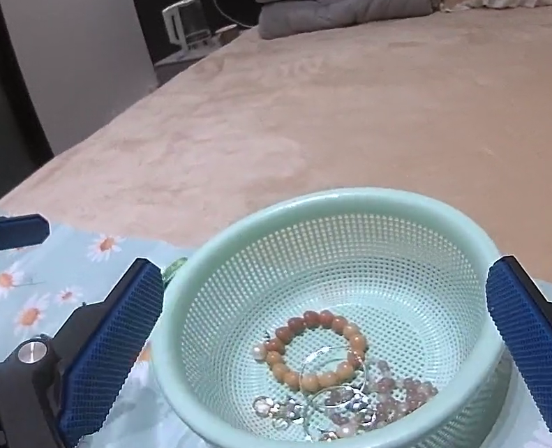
In this image, the depth of point <142, 323> is roughly ten centimetres.
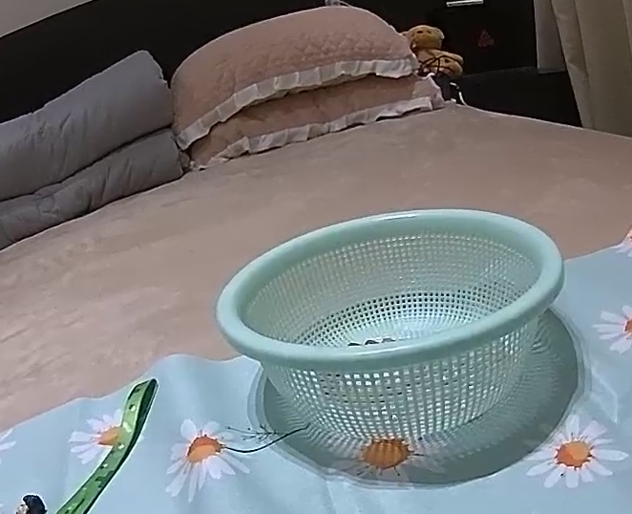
In this image, the depth of point <621, 407> is roughly twenty-nine centimetres.
